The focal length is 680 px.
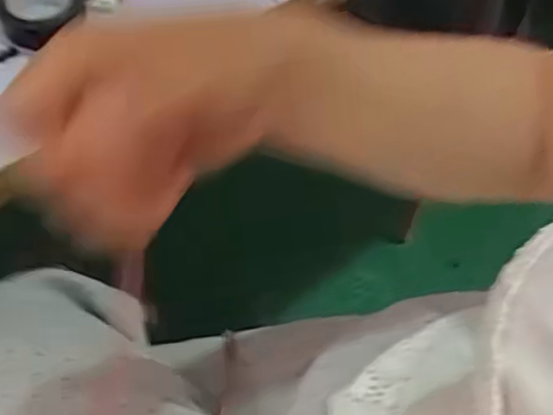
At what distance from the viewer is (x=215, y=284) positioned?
1067 mm

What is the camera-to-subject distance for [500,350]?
25.8cm

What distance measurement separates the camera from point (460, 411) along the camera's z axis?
0.368m

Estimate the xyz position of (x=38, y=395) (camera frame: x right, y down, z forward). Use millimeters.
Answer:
(-160, 128, 452)

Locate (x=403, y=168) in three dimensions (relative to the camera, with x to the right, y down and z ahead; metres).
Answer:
(0.068, -0.021, 0.365)

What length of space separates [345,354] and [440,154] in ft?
0.608

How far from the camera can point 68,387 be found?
458 millimetres

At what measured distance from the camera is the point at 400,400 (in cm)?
42.6

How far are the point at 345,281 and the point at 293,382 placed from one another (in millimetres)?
671

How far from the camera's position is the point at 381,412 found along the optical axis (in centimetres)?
42.7

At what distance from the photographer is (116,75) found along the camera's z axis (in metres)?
0.224

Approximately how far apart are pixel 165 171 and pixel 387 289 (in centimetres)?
102.4

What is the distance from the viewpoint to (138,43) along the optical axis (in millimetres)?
242

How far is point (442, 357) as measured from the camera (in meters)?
0.436

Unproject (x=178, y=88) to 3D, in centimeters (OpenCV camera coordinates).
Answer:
(-3.2, -3.9, 22.6)

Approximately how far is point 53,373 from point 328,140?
268 mm
